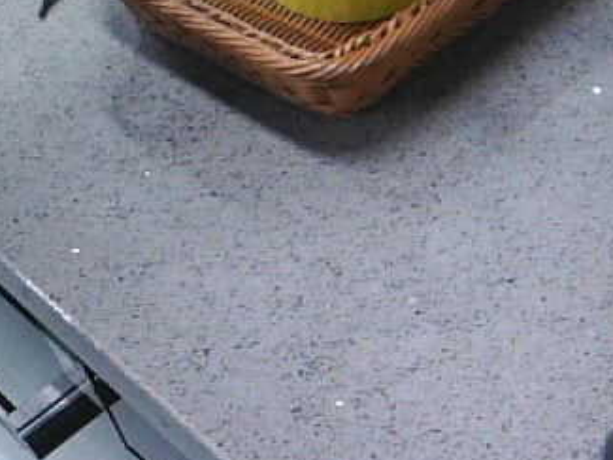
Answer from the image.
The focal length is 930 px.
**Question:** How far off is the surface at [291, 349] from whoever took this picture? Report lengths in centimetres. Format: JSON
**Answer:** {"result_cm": 40.6}

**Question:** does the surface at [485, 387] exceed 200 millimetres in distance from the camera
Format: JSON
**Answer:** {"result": true}

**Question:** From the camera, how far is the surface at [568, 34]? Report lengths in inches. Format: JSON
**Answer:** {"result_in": 21.3}

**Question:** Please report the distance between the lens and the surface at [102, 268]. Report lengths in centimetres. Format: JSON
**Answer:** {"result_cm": 45.4}

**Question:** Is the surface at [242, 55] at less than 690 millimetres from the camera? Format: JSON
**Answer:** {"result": true}

